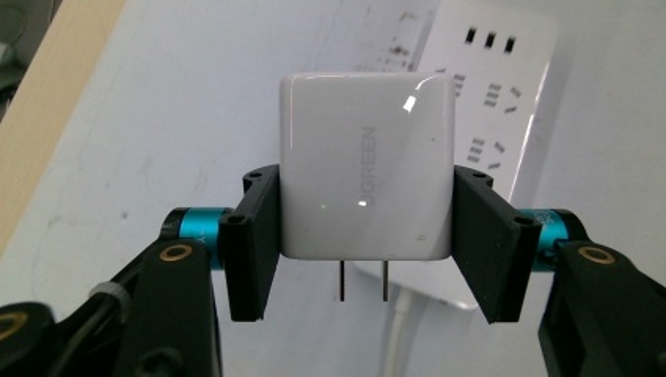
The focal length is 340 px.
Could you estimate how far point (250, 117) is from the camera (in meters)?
0.290

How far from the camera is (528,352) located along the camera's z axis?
231 mm

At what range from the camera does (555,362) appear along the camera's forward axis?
68 millimetres

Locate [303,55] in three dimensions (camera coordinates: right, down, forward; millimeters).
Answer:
(-26, -116, 298)

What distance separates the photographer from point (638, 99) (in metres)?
0.259

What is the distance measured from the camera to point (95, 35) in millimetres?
329

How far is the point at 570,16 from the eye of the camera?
277mm

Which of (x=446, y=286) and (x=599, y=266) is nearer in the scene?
(x=599, y=266)

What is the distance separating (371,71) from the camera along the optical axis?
0.286 metres

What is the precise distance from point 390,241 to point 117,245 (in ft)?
0.876

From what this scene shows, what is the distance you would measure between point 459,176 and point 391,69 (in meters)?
0.212

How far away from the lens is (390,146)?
0.316 ft

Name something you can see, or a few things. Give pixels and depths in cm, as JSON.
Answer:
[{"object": "charger", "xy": [366, 168], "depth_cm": 9.7}]

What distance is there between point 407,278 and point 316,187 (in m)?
0.146

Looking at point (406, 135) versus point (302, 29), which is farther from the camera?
point (302, 29)

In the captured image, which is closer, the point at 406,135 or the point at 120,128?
the point at 406,135

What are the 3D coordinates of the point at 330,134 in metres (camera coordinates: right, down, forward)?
(-0.001, -0.015, 0.097)

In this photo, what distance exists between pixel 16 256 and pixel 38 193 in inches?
2.16
